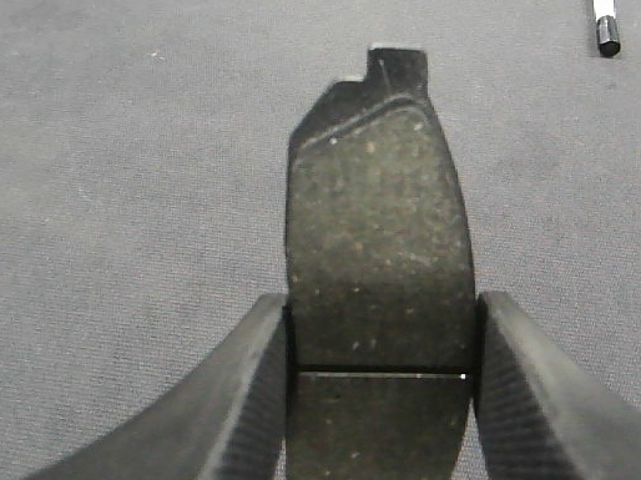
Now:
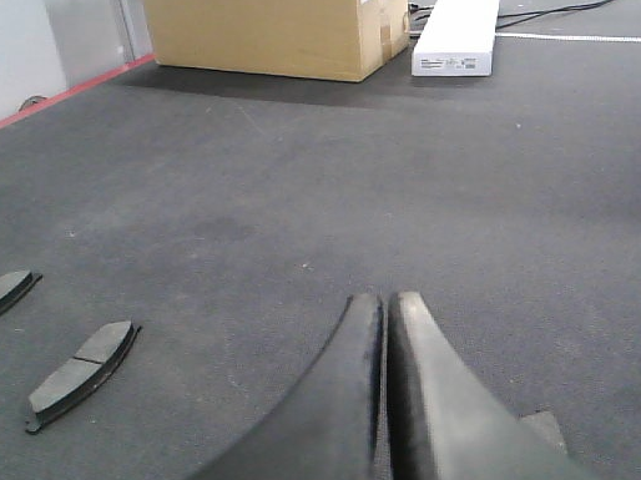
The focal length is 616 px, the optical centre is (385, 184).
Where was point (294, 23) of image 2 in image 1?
out of view
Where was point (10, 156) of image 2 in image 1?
out of view
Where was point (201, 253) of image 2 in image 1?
[23, 49]
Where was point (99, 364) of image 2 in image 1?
out of view
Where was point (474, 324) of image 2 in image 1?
hidden
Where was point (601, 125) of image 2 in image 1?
out of view
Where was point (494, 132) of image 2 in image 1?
out of view
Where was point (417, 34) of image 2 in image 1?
out of view
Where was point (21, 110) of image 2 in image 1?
out of view
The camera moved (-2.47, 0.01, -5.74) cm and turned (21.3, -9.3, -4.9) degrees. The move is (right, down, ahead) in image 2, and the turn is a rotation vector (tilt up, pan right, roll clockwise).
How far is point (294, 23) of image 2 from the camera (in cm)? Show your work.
Same point in image 1: out of view, so can't triangulate
Depth by eye ≈ 108.3 cm
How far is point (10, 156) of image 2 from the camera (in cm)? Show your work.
Same point in image 1: out of view, so can't triangulate
Depth by eye ≈ 89.7 cm
